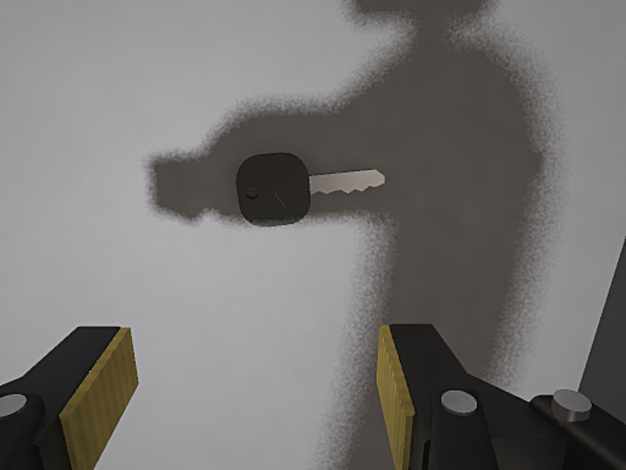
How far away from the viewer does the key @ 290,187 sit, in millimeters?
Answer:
157 millimeters
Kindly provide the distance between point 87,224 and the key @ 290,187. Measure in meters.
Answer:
0.068 meters
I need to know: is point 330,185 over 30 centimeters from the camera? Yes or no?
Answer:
no
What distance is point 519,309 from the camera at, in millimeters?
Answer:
184 millimeters
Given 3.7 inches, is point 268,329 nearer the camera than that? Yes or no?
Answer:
no
